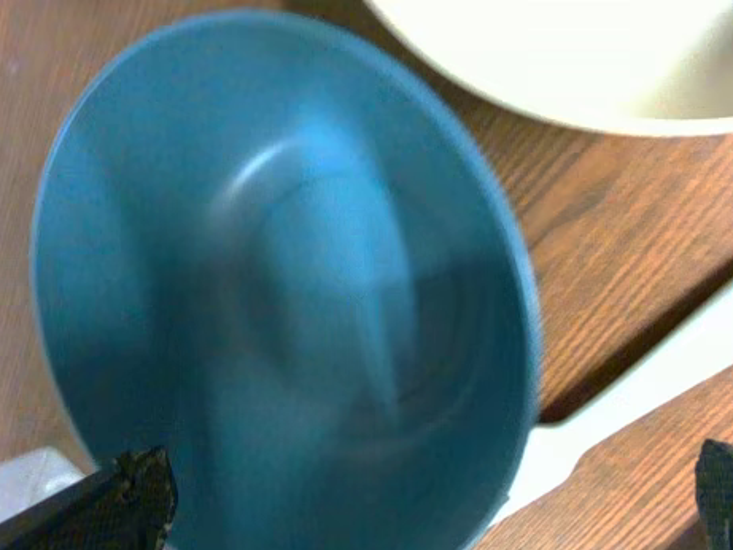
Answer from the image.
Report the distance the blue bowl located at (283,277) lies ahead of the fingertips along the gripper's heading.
approx. 121 mm
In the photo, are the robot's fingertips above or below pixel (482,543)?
above
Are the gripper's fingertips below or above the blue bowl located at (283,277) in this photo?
below
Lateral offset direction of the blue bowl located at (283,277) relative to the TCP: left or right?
left
